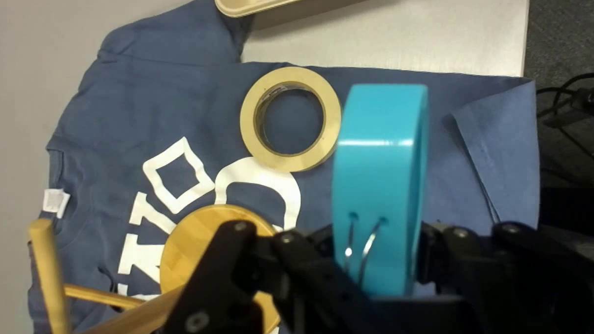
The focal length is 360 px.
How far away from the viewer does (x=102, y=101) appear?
1.527ft

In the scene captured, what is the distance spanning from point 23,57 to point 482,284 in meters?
0.624

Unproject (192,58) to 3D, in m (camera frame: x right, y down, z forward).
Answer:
(-0.125, -0.130, 0.435)

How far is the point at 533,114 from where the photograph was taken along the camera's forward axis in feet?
1.087

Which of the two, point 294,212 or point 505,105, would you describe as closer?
point 505,105

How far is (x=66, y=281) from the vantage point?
1.524 ft

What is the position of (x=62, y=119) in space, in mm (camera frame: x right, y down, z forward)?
(-309, -62, 480)

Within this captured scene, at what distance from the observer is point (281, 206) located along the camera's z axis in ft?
1.305

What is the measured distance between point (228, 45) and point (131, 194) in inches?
8.56

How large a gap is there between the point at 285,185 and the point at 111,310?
259 millimetres

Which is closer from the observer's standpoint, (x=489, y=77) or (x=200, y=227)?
(x=489, y=77)

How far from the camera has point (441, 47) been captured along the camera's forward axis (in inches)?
14.68

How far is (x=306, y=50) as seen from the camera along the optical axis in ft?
1.332

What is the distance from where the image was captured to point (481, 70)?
1.190ft

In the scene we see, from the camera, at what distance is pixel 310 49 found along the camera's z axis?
0.405m

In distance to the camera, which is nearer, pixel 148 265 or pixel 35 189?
pixel 148 265

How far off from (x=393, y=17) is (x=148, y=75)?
0.297 metres

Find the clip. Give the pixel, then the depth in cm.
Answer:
(375,183), 11.6 cm

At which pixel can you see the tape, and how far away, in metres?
[291,161], 0.376 metres
